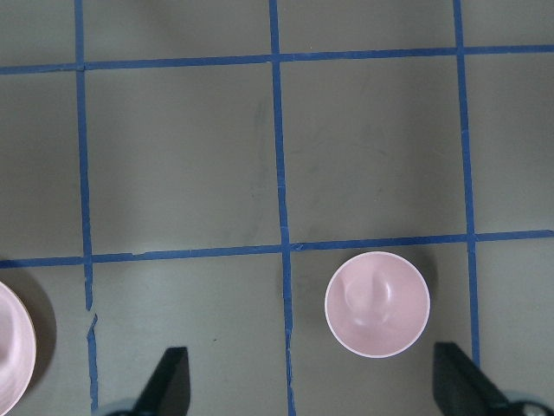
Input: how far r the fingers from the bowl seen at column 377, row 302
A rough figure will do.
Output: roughly 371 mm
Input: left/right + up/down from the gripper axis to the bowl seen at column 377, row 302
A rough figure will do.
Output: right: 110 mm, down: 96 mm
